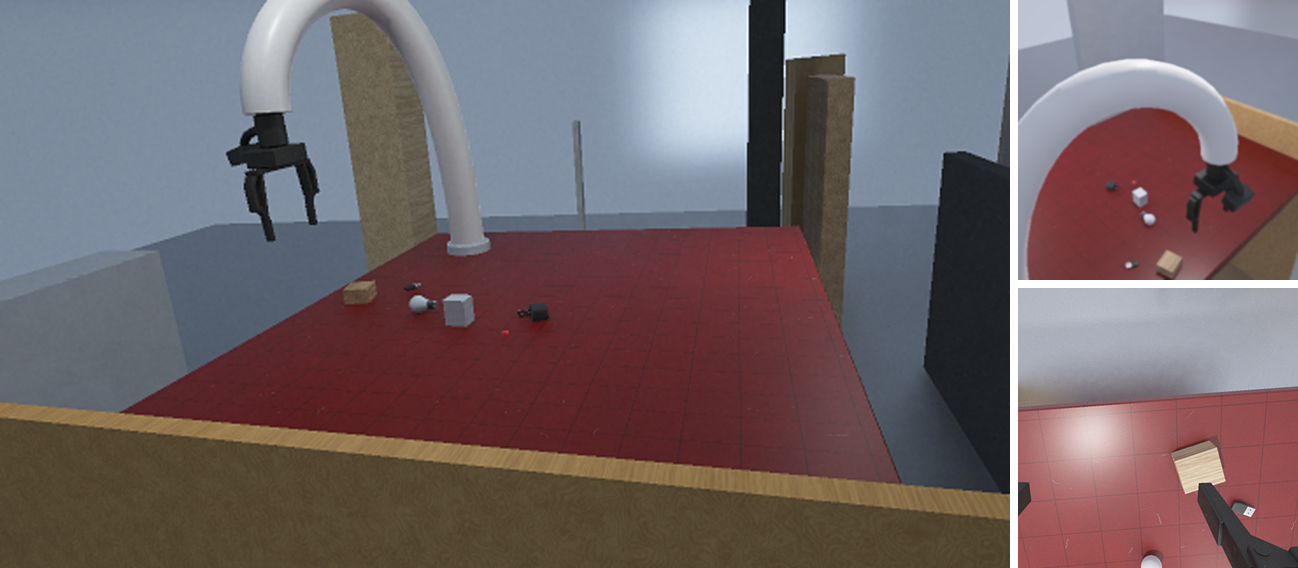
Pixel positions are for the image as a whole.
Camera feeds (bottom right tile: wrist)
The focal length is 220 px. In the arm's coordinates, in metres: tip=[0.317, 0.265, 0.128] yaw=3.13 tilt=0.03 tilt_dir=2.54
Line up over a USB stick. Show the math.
USB stick: at (1242, 508)
Going straight down, the gripper lands at: (1123, 428)
Error right in the image ≈ 0.148 m
Error up in the image ≈ -0.102 m
Image right, in the arm's axes = (cos(yaw), sin(yaw)) = (cos(3.13), sin(3.13)) = (-1.000, 0.012)
Image up, in the arm's axes = (-sin(yaw), cos(yaw)) = (-0.012, -1.000)
Move = error right × image right + error up × image up = 0.148 × (-1.000, 0.012) + (-0.102) × (-0.012, -1.000) = (-0.147, 0.104) m
Goal = tip + move = (0.317, 0.265) + (-0.147, 0.104) = (0.170, 0.369) m
Length of the move = √((-0.147)² + 0.104²) = 0.180 m
Already lined up (within 0.02 m)? 0.180 ≥ 0.02, so no
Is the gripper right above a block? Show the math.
Block: at (1198, 466)
Going straight down, the gripper lands at: (1123, 428)
Error right in the image ≈ 0.082 m
Error up in the image ≈ -0.037 m
Image right, in the arm's axes = (cos(yaw), sin(yaw)) = (cos(3.13), sin(3.13)) = (-1.000, 0.012)
Image up, in the arm's axes = (-sin(yaw), cos(yaw)) = (-0.012, -1.000)
Move = error right × image right + error up × image up = 0.082 × (-1.000, 0.012) + (-0.037) × (-0.012, -1.000) = (-0.082, 0.038) m
Goal = tip + move = (0.317, 0.265) + (-0.082, 0.038) = (0.235, 0.303) m
Length of the move = √((-0.082)² + 0.038²) = 0.090 m
Lined up (within 0.02 m)? 0.090 ≥ 0.02, so no
